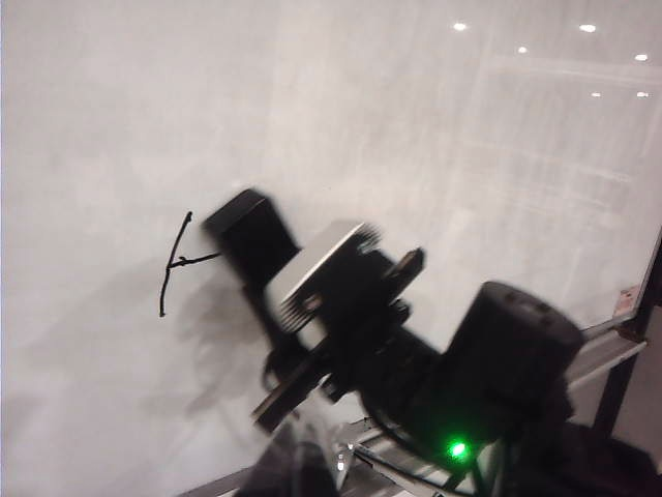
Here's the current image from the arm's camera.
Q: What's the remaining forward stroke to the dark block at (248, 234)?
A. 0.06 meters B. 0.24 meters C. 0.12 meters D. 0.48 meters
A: B. 0.24 meters
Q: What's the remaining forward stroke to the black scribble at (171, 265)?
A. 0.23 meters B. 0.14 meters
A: A. 0.23 meters
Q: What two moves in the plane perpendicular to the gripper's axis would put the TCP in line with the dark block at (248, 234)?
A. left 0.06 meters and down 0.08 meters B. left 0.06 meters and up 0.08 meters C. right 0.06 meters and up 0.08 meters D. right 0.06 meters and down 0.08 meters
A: A. left 0.06 meters and down 0.08 meters
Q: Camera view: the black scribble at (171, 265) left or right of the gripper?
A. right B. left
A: B. left
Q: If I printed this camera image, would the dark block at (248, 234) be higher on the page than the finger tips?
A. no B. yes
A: B. yes
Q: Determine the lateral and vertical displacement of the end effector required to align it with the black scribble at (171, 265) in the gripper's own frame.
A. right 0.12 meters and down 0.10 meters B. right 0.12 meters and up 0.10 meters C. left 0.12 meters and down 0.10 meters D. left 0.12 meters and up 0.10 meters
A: C. left 0.12 meters and down 0.10 meters
